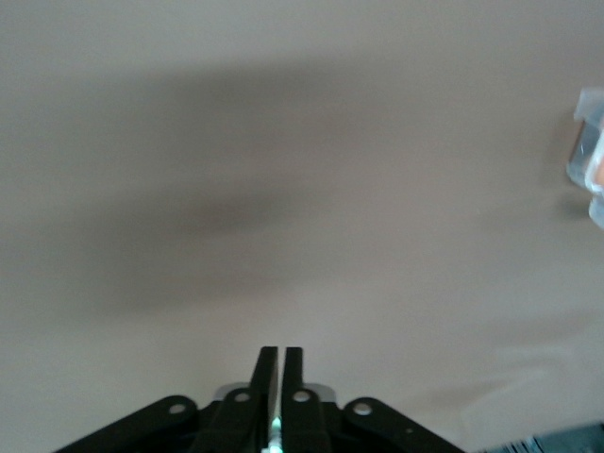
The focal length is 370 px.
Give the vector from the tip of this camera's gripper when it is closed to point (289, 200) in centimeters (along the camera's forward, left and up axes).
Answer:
(21.9, 0.6, 9.4)

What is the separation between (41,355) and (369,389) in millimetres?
454

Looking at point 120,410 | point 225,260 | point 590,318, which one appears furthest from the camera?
point 590,318

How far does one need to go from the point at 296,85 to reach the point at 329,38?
0.047 meters

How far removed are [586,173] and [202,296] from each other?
18.03 inches

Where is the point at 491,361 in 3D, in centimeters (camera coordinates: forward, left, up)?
(60.0, -30.8, -21.7)

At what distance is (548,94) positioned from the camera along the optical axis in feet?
1.223

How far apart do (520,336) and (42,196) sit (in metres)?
0.666

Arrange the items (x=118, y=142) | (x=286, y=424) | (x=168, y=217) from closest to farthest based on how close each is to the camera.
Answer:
(x=286, y=424) < (x=118, y=142) < (x=168, y=217)

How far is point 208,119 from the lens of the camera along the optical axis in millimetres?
328

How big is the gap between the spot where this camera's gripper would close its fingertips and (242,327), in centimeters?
31.3

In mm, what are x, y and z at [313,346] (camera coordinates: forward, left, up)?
(507, -12, -161)

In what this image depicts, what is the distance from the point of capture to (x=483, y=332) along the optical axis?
55.6 centimetres

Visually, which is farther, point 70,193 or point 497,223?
point 497,223

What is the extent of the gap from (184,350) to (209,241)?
0.170 meters

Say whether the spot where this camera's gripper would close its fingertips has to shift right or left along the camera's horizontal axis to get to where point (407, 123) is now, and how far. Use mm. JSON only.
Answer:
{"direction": "right", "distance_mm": 112}

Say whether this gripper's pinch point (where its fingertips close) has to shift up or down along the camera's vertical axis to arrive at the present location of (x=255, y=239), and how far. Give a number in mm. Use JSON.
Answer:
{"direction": "up", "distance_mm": 53}

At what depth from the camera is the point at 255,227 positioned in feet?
1.291

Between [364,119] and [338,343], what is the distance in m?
0.310

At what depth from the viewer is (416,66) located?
33.5 centimetres

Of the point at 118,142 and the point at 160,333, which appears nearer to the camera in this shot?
the point at 118,142

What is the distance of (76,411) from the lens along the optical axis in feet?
1.615

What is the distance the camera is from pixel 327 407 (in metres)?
0.120

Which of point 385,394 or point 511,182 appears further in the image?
point 385,394

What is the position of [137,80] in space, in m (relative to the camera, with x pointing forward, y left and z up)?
(0.302, 0.139, 0.125)

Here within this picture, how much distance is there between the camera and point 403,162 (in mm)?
385

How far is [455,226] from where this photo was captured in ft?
1.444
